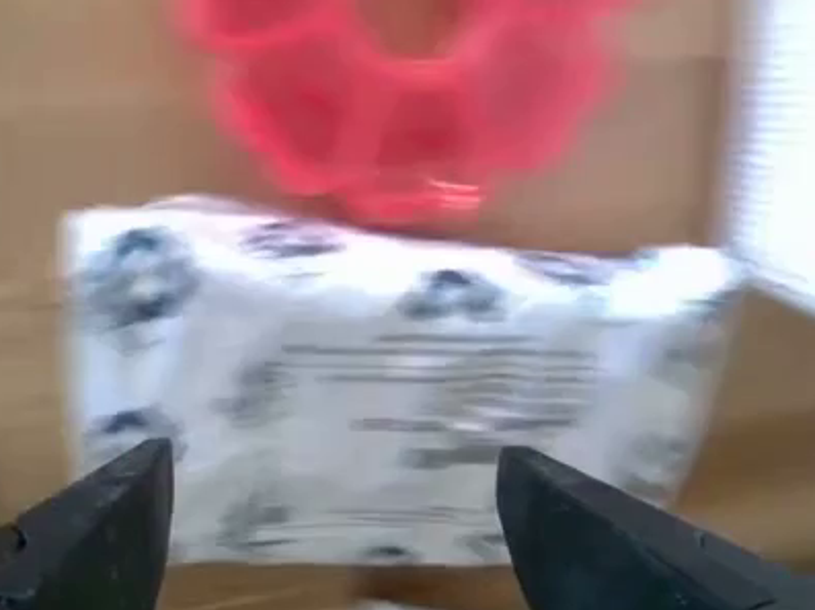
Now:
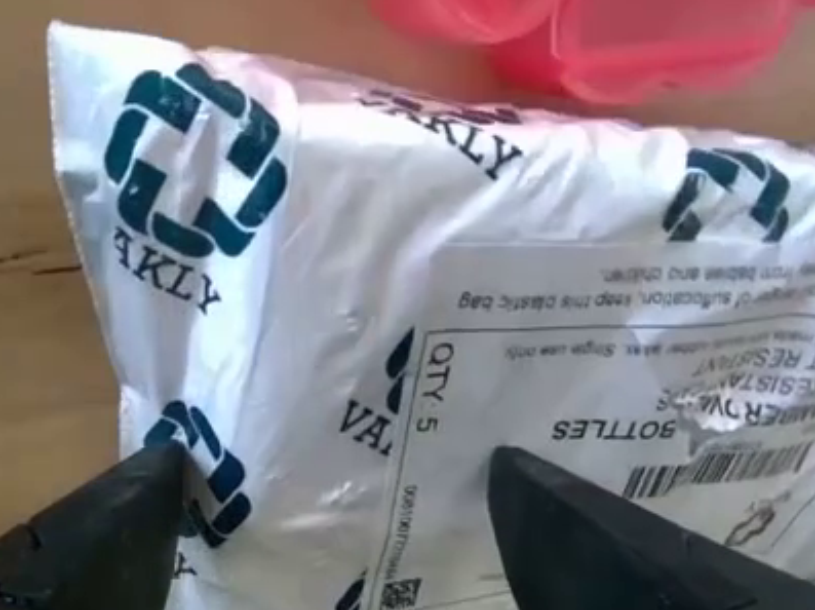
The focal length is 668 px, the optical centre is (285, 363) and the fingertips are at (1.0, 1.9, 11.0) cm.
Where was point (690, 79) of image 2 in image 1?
[444, 209]
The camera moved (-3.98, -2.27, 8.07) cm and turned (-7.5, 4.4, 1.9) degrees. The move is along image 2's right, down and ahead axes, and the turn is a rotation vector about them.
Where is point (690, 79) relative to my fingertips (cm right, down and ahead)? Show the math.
Match in image 1: (444, 209)
Lens distortion: small
Corrected for the turn = (444, 209) rotated by (7.5, -4.4, -1.9) degrees = (389, 112)
Shift in x = 389 − 690 = -301 px
Pixels from centre = 389 − 285 = 104 px
Depth = (focal length × move right − pixels from centre × move ahead) / shift = (668 × (-3.98) − 104 × 8.07) / (-301) = (-2658.64 − 839.28) / (-301) = -3497.92 / (-301) = 11.6 cm
Right of the camera = (x − centre x) × depth / focal length = (690 − 285) × 11.6 / 668 = 7.0 cm
Down from the camera = (y − centre y) × depth / focal length = (79 − 363) × 11.6 / 668 = -4.9 cm
Offset = (right, down, depth) − fingertips = (7.0, -4.9, 11.6) − (1.0, 1.9, 11.0) = (6.0, -6.8, 0.6) cm
Would the fingertips close on that exact spot? no
